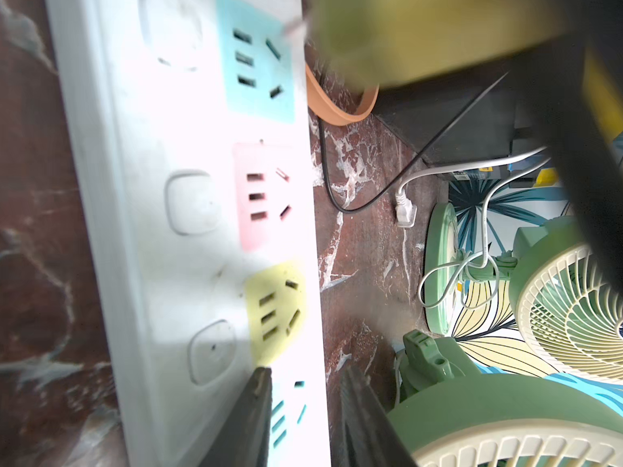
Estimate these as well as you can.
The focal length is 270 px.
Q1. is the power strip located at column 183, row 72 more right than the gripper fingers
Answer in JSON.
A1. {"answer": false}

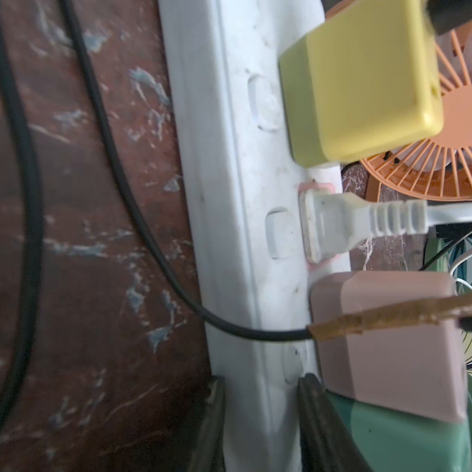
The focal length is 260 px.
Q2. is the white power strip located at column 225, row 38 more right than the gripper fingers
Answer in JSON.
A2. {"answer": false}

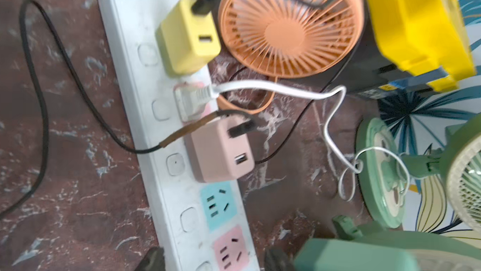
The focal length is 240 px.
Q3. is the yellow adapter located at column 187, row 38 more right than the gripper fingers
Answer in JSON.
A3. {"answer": false}

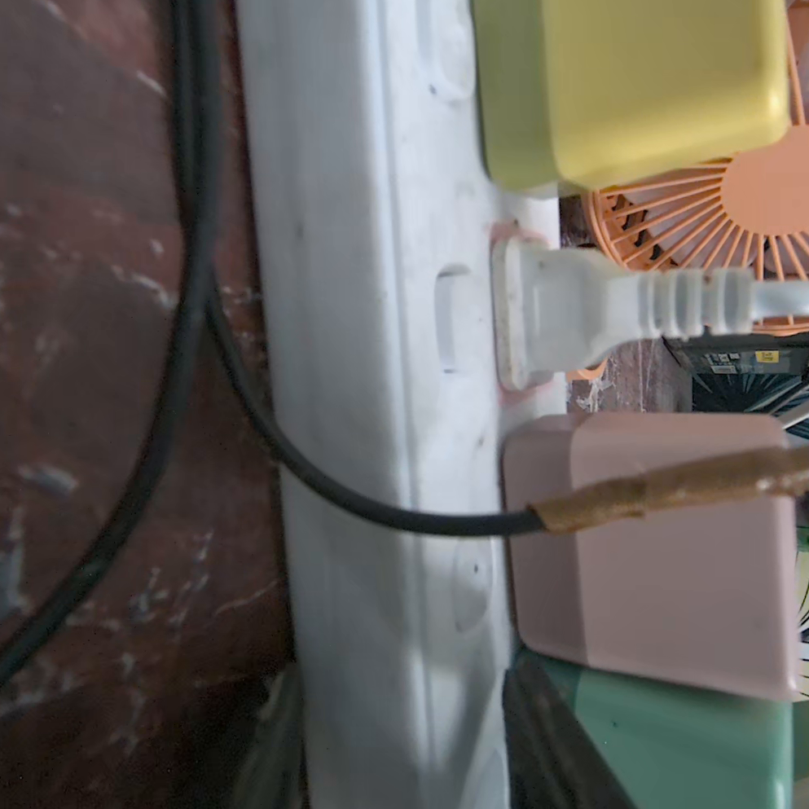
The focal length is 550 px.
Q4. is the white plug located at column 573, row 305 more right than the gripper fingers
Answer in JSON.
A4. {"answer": true}

